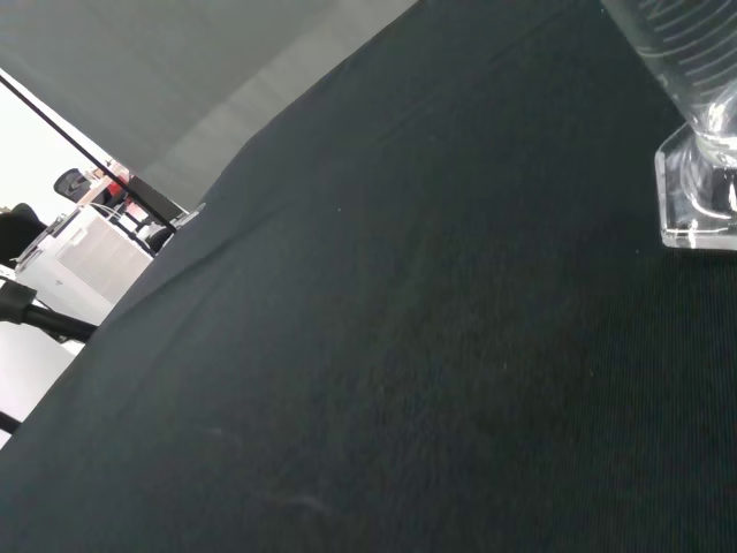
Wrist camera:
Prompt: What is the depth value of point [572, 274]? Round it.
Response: Approx. 19cm.

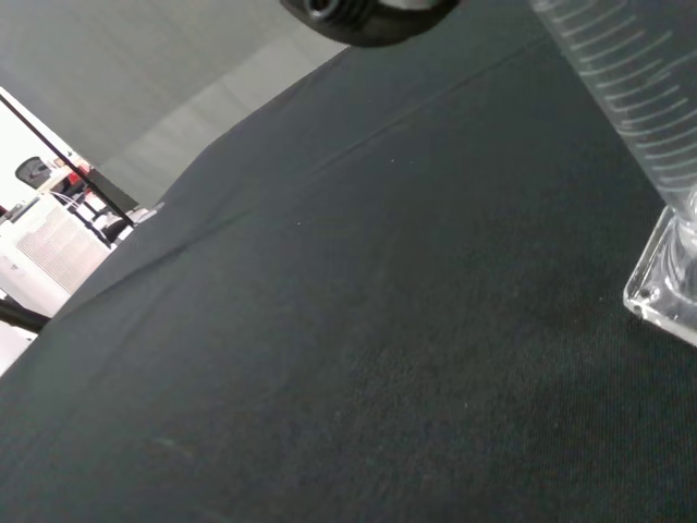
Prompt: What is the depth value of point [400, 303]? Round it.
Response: Approx. 24cm.

